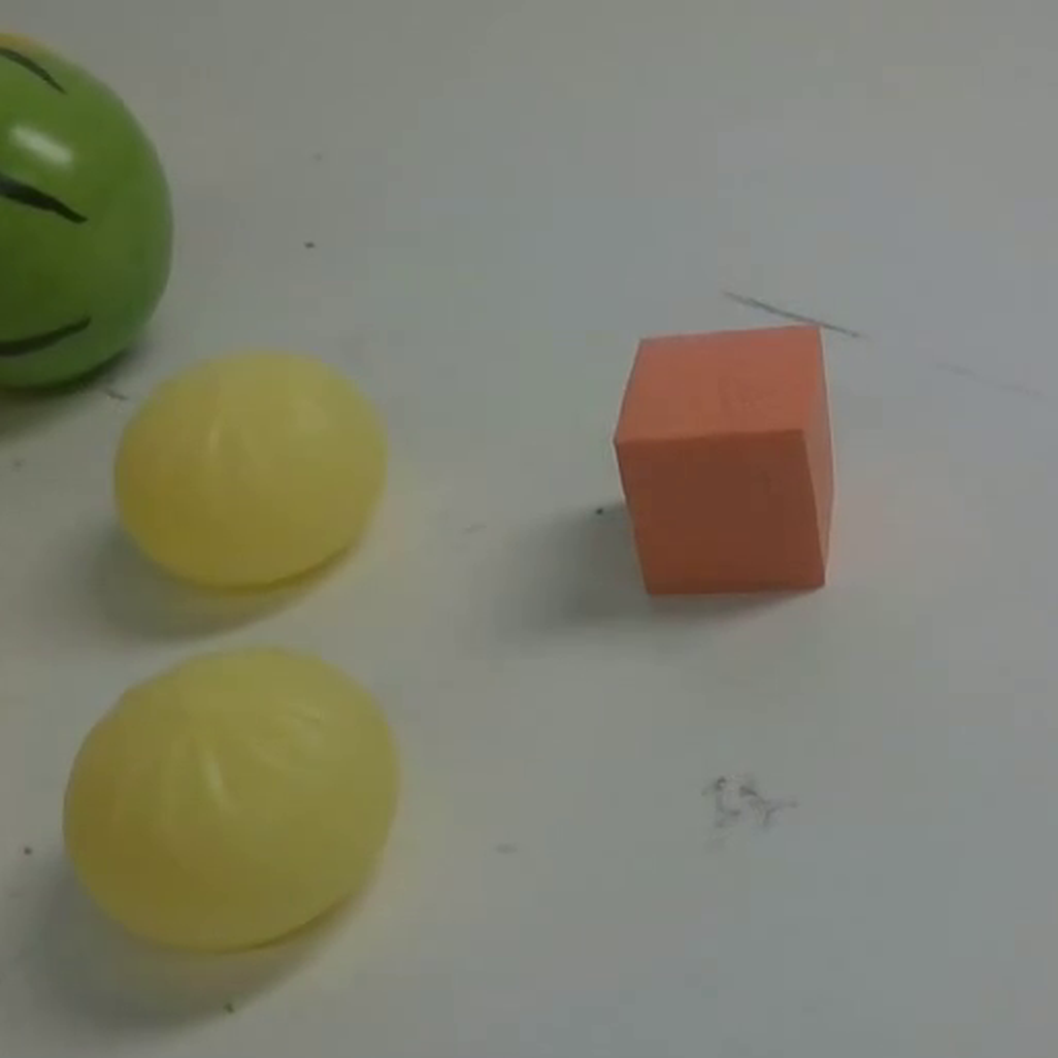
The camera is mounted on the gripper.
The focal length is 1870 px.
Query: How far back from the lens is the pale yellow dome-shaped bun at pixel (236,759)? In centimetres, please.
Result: 29.0
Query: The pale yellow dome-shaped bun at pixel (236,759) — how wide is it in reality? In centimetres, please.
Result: 5.4
